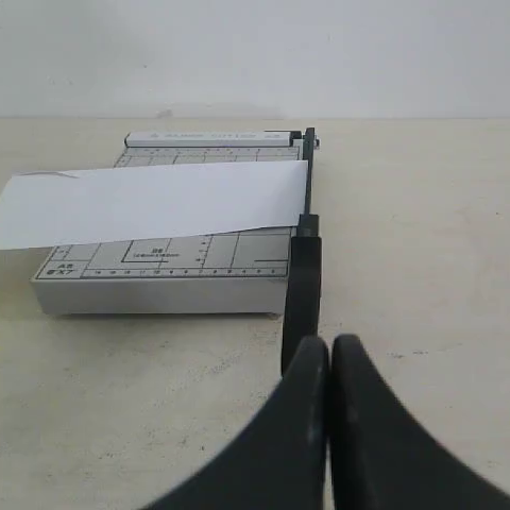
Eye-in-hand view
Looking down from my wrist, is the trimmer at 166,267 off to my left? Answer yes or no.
Yes
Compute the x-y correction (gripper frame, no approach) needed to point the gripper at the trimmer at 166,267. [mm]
Left by 110 millimetres and down by 76 millimetres.
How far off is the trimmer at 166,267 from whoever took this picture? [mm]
Around 357 millimetres.
